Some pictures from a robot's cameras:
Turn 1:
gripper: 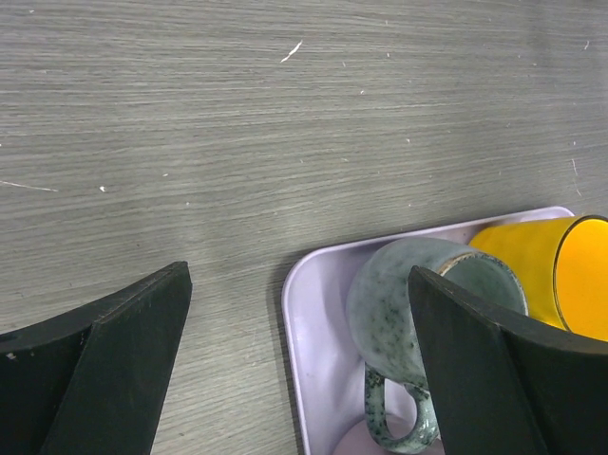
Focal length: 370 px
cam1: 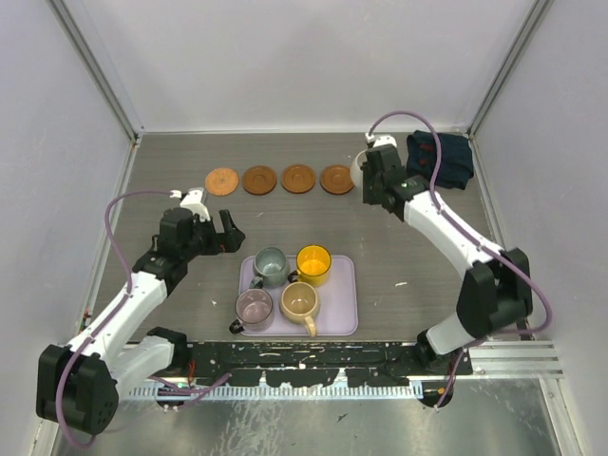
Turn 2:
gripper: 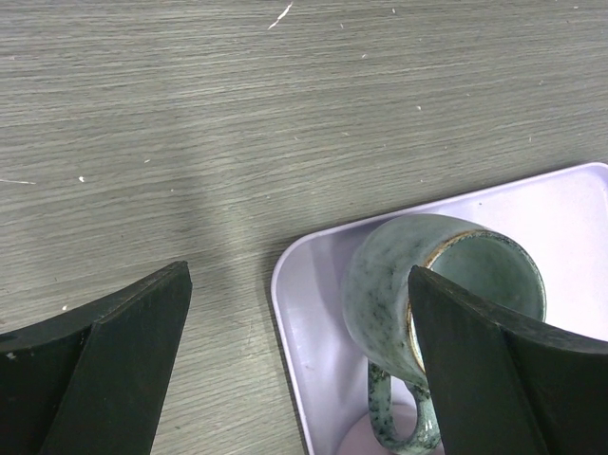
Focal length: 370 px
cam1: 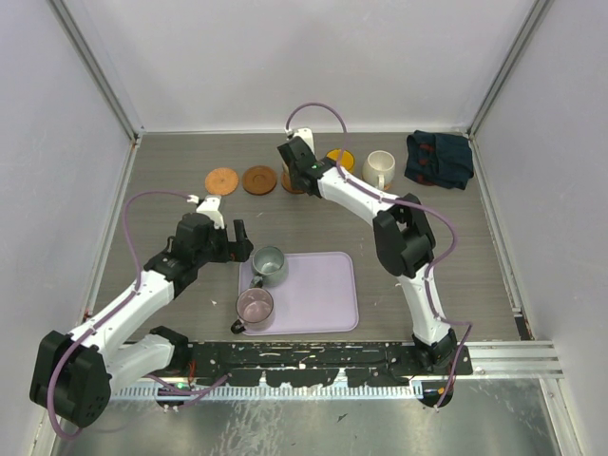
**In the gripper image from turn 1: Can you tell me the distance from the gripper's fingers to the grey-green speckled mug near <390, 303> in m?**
I estimate 0.077 meters.

